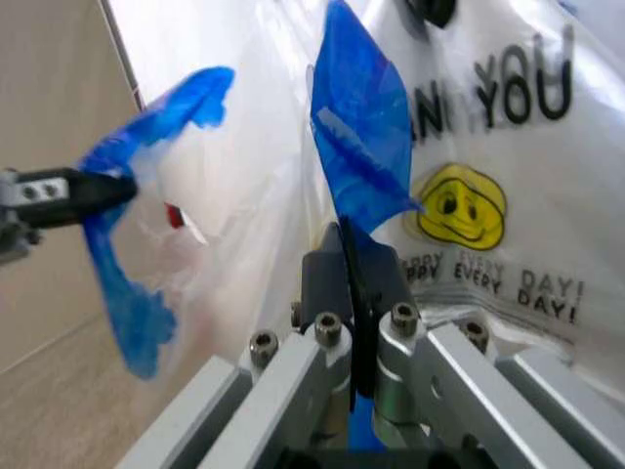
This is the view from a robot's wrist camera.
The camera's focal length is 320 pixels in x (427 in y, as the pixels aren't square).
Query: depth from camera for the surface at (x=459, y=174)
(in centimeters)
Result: 33.0 centimeters.
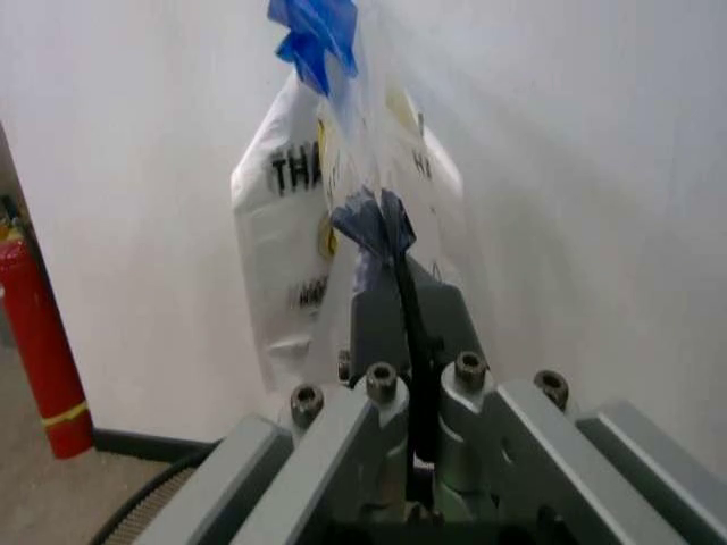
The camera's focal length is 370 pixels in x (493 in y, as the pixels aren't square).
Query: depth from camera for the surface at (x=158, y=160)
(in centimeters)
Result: 65.8 centimeters.
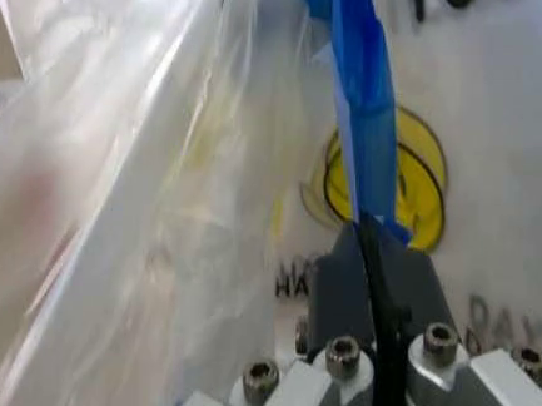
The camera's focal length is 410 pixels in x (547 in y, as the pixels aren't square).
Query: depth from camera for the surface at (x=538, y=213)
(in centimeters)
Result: 13.4 centimeters.
